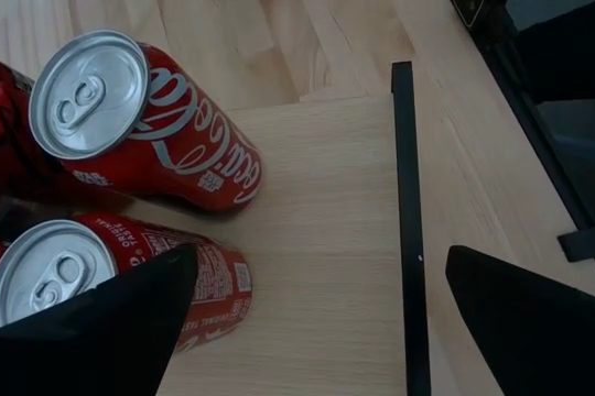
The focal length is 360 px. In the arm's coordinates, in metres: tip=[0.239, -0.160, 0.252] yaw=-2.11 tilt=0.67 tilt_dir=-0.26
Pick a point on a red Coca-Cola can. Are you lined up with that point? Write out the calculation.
Red Coca-Cola can: at (130, 124)
Where the gripper would land, going straight down: (351, 284)
Gap right in the picture ≈ -0.067 m
Gap up in the picture ≈ 0.050 m
Picture right, in the arm's axes = (cos(yaw), sin(yaw)) = (cos(-2.11), sin(-2.11)) = (-0.513, -0.858)
Picture up, in the arm's axes = (-sin(yaw), cos(yaw)) = (0.858, -0.513)
Move = gap right × picture right + gap up × picture up = -0.067 × (-0.513, -0.858) + 0.050 × (0.858, -0.513) = (0.077, 0.032) m
New position = tip + move = (0.239, -0.160) + (0.077, 0.032) = (0.316, -0.128) m
Distance to move = √(0.077² + 0.032²) = 0.083 m
Lined up (within 0.02 m)? 0.083 ≥ 0.02, so no
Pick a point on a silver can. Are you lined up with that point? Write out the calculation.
Silver can: at (56, 262)
Where the gripper would land, going straight down: (351, 284)
Gap right in the picture ≈ -0.090 m
Gap up in the picture ≈ 0.002 m
Picture right, in the arm's axes = (cos(yaw), sin(yaw)) = (cos(-2.11), sin(-2.11)) = (-0.513, -0.858)
Picture up, in the arm's axes = (-sin(yaw), cos(yaw)) = (0.858, -0.513)
Move = gap right × picture right + gap up × picture up = -0.090 × (-0.513, -0.858) + 0.002 × (0.858, -0.513) = (0.048, 0.076) m
New position = tip + move = (0.239, -0.160) + (0.048, 0.076) = (0.287, -0.084) m
Distance to move = √(0.048² + 0.076²) = 0.090 m
Lined up (within 0.02 m)? 0.090 ≥ 0.02, so no
